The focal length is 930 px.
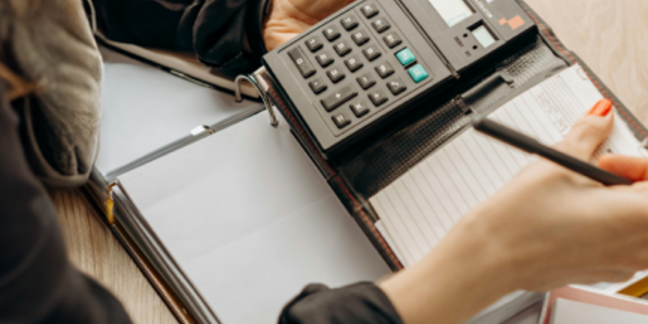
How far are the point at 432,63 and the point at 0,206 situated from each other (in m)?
0.32

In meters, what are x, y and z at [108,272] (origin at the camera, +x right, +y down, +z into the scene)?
(-0.15, 0.08, 0.67)

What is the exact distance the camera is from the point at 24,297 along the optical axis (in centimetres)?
46

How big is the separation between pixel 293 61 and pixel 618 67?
28 centimetres

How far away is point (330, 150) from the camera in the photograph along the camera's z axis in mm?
629

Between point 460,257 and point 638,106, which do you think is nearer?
point 460,257

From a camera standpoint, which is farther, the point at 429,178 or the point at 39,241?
the point at 429,178

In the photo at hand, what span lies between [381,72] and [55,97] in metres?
0.22

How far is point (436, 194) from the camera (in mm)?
627

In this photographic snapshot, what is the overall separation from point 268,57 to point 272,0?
9 centimetres

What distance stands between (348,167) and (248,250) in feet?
0.29

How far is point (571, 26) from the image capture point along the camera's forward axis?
30.5 inches

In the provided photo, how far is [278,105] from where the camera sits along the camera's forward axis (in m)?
0.68

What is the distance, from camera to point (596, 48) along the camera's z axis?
759 millimetres

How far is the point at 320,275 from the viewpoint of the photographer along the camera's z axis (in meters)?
0.63

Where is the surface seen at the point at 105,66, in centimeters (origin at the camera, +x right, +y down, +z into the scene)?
(-18, -8, 76)

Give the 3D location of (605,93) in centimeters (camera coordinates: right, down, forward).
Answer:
(20, -5, 66)

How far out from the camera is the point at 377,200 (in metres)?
0.63

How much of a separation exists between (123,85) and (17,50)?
0.23m

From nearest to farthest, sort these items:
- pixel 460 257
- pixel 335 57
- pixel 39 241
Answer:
pixel 39 241 < pixel 460 257 < pixel 335 57

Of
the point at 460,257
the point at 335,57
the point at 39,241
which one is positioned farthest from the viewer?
the point at 335,57

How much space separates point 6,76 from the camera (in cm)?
50

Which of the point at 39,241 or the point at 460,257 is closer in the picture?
the point at 39,241
